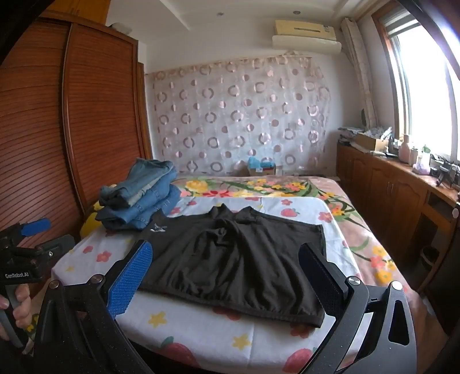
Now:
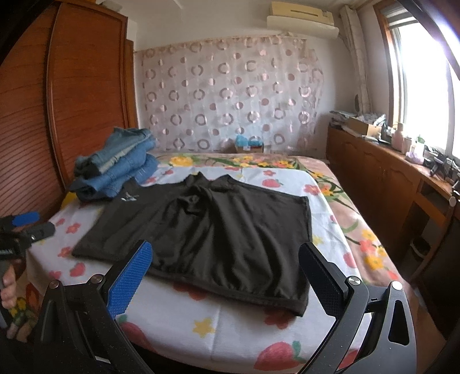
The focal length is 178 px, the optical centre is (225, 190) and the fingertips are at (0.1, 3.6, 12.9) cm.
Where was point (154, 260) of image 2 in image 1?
[193, 289]
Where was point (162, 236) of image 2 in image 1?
[196, 267]
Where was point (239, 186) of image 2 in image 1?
[260, 218]
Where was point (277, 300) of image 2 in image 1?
[299, 316]
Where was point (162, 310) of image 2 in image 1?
[204, 330]
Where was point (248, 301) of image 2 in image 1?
[276, 318]
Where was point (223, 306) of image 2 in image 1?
[256, 324]
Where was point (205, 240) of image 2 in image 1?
[237, 270]
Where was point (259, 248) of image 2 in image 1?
[283, 275]
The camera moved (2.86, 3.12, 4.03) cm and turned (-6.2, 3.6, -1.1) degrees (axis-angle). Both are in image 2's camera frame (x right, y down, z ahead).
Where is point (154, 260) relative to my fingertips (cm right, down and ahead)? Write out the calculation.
Same point in image 1: (193, 289)
Lens distortion: too large to triangulate
Depth ≈ 21.6 cm
Right of the camera ≈ -9.7 cm
Down from the camera ≈ 9.6 cm
From the fingertips = (right, down, depth) − fingertips = (-9.7, 9.6, 21.6) − (0.1, 3.6, 12.9) = (-9.8, 6.0, 8.7) cm
Between the fingers? no
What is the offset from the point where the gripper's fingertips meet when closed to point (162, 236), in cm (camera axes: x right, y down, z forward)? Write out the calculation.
Same point in image 1: (196, 267)
Lens distortion: too large to triangulate
Depth ≈ 26.0 cm
Right of the camera ≈ -9.9 cm
Down from the camera ≈ 7.2 cm
From the fingertips = (right, down, depth) − fingertips = (-9.9, 7.2, 26.0) − (0.1, 3.6, 12.9) = (-10.0, 3.6, 13.1) cm
Between the fingers? no
